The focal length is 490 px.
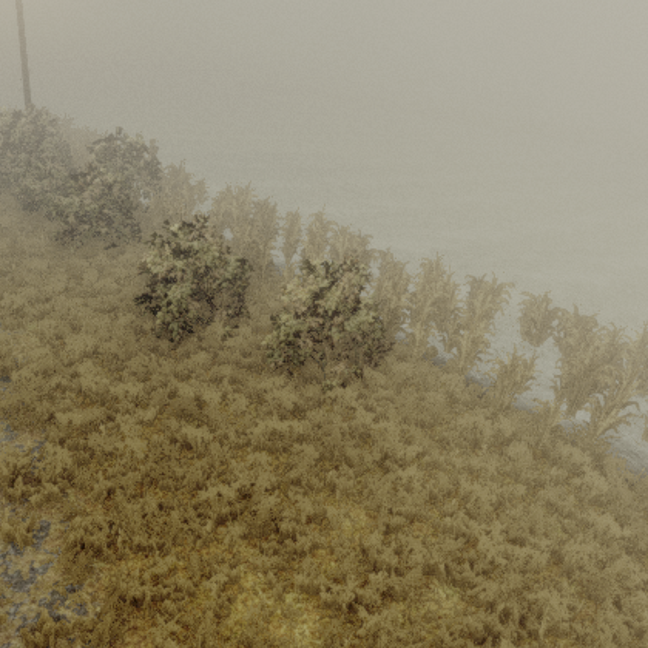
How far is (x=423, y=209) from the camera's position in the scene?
2769 cm

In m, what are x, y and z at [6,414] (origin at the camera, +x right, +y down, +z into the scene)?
(-6.22, 1.74, 9.40)

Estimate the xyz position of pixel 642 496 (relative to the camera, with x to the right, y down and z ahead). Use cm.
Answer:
(604, 324, 1010)

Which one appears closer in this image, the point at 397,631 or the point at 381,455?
the point at 397,631

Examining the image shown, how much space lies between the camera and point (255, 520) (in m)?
7.86

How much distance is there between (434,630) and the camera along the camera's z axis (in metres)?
7.32

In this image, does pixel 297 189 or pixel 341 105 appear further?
pixel 341 105

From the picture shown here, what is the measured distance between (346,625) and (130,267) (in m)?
12.3

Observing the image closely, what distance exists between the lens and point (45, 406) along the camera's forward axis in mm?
9336

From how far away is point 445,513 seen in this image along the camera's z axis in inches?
355

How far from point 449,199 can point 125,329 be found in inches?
912

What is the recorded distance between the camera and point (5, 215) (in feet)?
56.2

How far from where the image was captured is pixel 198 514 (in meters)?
8.15

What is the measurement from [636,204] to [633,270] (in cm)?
1537

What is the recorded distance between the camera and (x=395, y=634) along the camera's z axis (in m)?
6.72

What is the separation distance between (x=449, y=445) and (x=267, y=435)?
381cm

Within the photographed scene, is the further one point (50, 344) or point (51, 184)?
point (51, 184)

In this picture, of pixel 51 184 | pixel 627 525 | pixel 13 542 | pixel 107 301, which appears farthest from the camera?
pixel 51 184

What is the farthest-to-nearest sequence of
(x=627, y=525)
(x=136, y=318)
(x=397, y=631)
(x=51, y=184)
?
(x=51, y=184) > (x=136, y=318) > (x=627, y=525) > (x=397, y=631)
